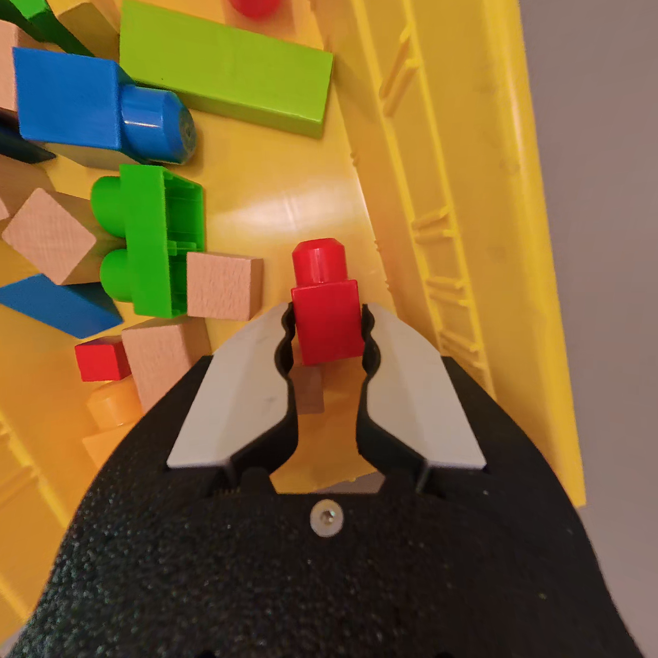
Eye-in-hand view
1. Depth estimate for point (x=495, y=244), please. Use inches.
Around 2.8 inches.
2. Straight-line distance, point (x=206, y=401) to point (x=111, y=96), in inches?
Around 4.9 inches.
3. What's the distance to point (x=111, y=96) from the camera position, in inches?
Around 4.2 inches.
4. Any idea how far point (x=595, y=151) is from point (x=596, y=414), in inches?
Around 6.5 inches.
